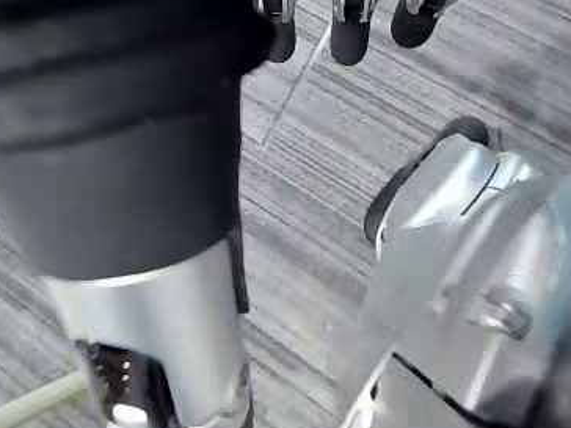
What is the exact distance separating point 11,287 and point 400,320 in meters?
0.740

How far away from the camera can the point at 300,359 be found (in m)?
0.627

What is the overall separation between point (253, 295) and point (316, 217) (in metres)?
0.134

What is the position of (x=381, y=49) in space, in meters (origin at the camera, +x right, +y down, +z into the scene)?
(0.120, -0.207, 0.576)

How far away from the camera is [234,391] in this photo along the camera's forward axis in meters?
0.076

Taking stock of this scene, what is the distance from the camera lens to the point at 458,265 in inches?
5.35

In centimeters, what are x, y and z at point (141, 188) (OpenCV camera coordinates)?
(-1.6, -0.3, 5.3)

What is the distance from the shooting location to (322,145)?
0.603 metres

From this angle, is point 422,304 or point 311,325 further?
point 311,325

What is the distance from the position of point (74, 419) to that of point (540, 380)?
30.16 inches

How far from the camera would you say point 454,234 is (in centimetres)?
15.8

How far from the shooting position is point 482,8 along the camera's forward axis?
54.2 cm

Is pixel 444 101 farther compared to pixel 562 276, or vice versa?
pixel 444 101

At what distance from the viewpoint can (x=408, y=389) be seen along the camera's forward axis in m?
0.129

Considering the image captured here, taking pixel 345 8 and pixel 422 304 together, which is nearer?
pixel 422 304

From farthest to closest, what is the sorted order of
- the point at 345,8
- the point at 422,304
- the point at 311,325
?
1. the point at 311,325
2. the point at 345,8
3. the point at 422,304

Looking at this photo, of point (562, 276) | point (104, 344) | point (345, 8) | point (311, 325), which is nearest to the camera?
point (104, 344)

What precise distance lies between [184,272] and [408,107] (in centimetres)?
55.4

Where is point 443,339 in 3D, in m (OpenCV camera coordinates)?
(0.041, 0.032, 0.127)

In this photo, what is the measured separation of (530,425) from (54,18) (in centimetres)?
11.3

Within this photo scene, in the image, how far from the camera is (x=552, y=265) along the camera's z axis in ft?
0.359

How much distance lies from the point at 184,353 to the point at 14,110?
0.124ft

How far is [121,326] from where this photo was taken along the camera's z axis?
0.206ft
